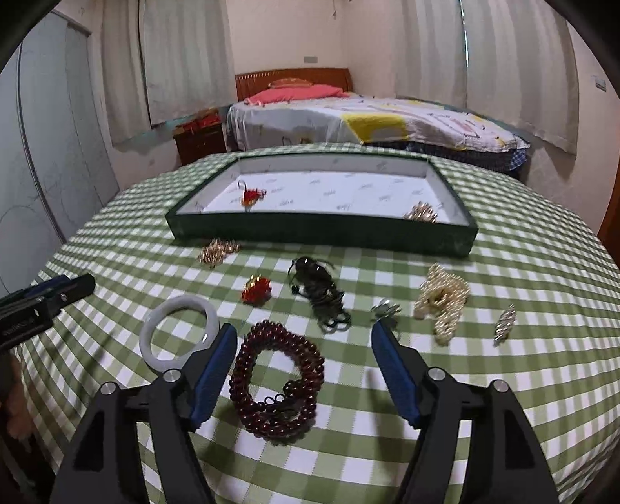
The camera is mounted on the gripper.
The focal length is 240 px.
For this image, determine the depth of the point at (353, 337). 14.9 centimeters
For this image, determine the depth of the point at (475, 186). 34.3 centimeters
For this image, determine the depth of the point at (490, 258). 19.6 centimeters
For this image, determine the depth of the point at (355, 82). 234.7 centimeters
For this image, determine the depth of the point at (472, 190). 32.8 centimeters
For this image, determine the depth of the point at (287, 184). 35.2 centimeters
